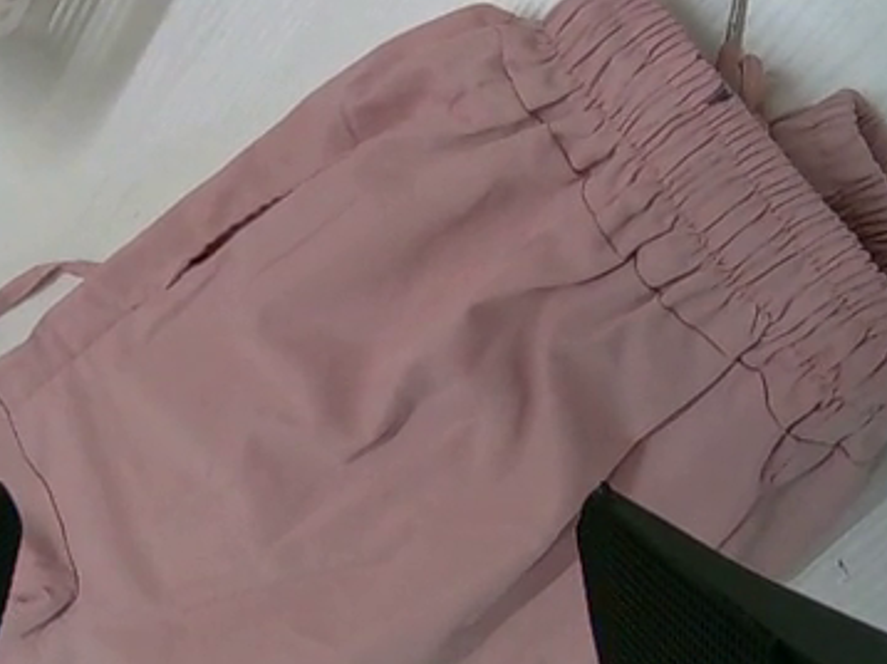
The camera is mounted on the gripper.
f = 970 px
Q1. How far are the tips of the gripper jaws from the waistband?
A1. Approx. 177 mm.

